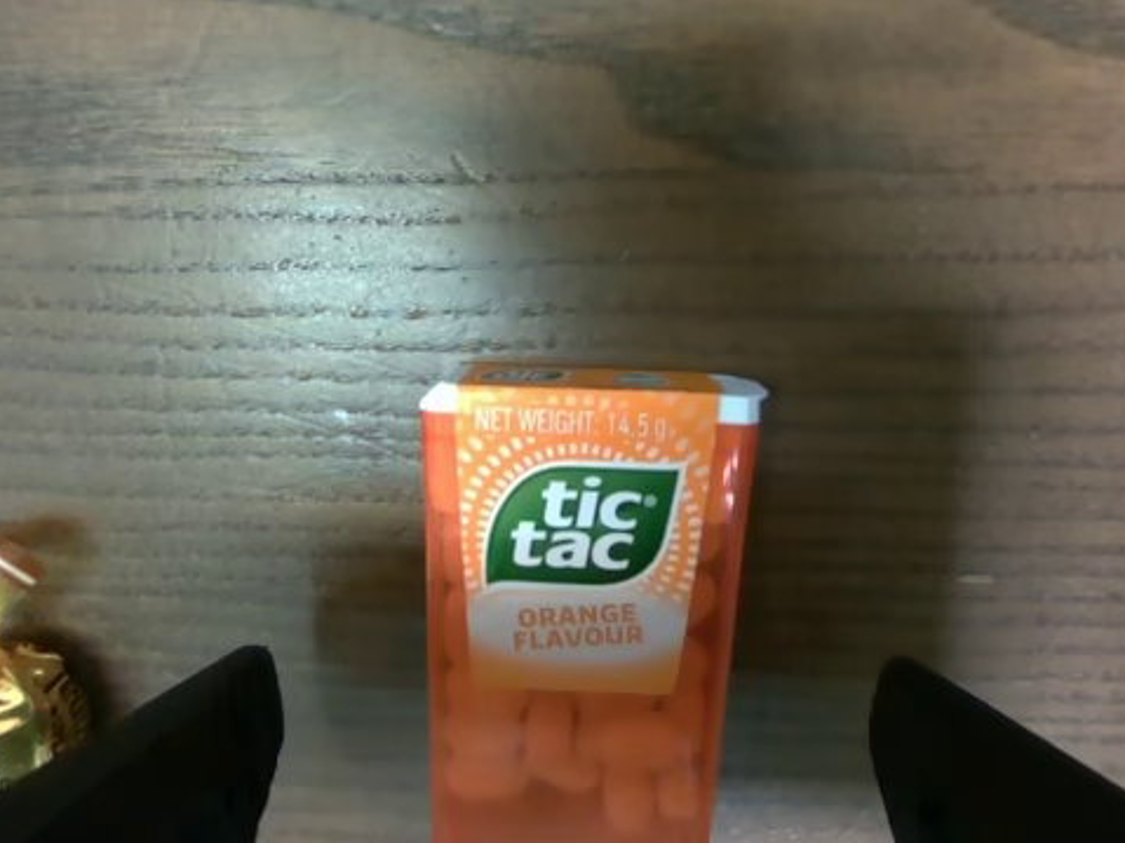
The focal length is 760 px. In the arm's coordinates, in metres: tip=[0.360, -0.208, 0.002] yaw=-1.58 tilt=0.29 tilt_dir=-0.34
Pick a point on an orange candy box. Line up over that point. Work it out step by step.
Orange candy box: at (581, 632)
Going straight down, the gripper lands at: (561, 703)
Gap right in the picture ≈ 0.002 m
Gap up in the picture ≈ 0.014 m
Picture right, in the arm's axes = (cos(yaw), sin(yaw)) = (cos(-1.58), sin(-1.58)) = (-0.009, -1.000)
Picture up, in the arm's axes = (-sin(yaw), cos(yaw)) = (1.000, -0.009)
Move = gap right × picture right + gap up × picture up = 0.002 × (-0.009, -1.000) + 0.014 × (1.000, -0.009) = (0.014, -0.002) m
Target = tip + move = (0.360, -0.208) + (0.014, -0.002) = (0.374, -0.210) m
Length of the move = √(0.014² + (-0.002)²) = 0.014 m
Lined up already (within 0.02 m)? 0.014 < 0.02, so yes
